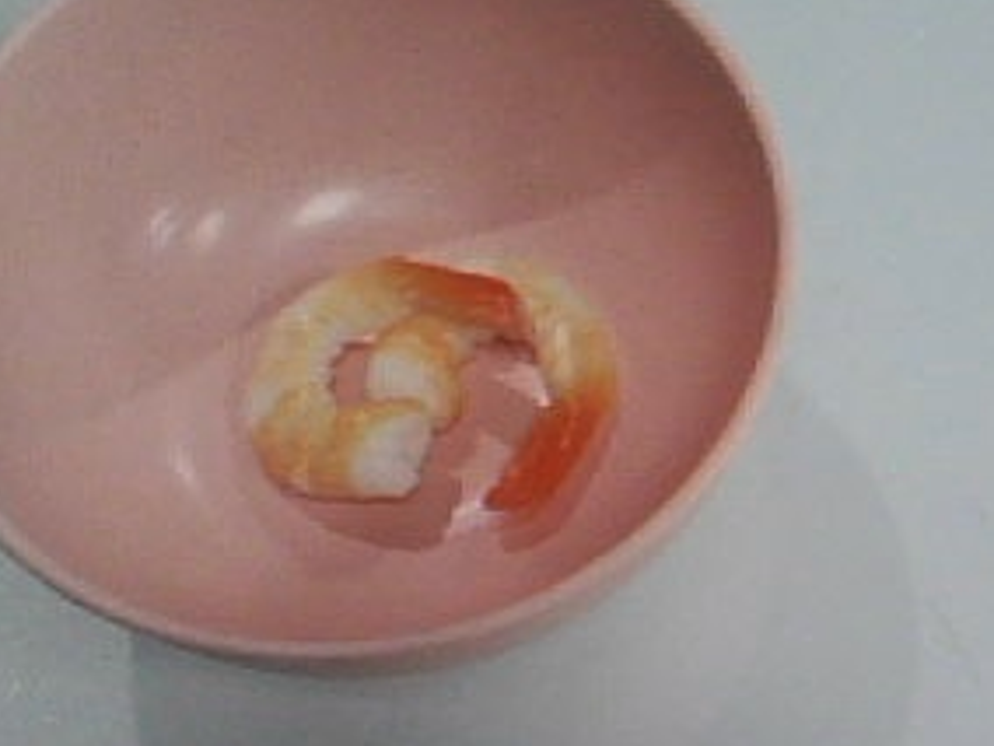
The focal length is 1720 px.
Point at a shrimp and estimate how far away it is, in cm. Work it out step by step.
Location: (355, 387)
Endpoints: (426, 467), (442, 268)
Size in the image = √((442 − 426)² + (467 − 268)²) = 200 px
Real size ≈ 3.5 cm
Distance from the camera = focal length × real size / size in the image = 1720 × 3.5 / 200 = 30.1 cm
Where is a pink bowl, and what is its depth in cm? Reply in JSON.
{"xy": [316, 82], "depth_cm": 30.4}
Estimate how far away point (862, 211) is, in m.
0.339
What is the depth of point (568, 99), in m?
0.306
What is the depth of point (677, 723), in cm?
30.3
